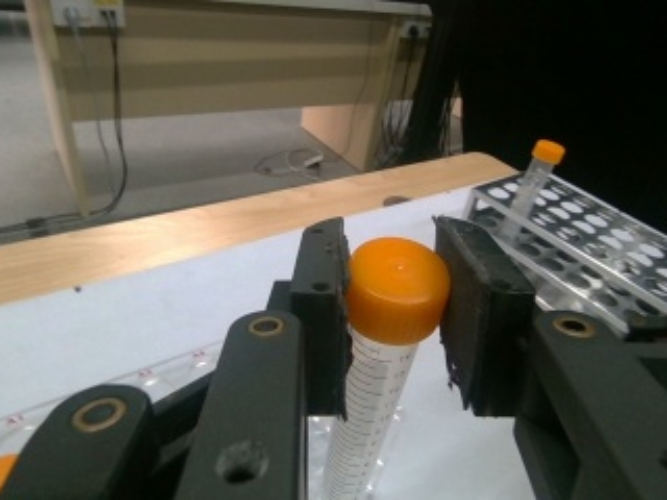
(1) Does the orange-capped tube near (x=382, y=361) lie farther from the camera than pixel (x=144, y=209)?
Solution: No.
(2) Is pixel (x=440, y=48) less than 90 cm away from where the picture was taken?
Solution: No.
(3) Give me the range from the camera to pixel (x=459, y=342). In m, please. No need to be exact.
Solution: Maybe 0.09 m.
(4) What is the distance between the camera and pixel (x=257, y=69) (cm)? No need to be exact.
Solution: Its depth is about 151 cm.
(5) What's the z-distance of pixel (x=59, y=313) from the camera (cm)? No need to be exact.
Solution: Its depth is about 31 cm.
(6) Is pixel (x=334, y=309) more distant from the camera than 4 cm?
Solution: Yes.
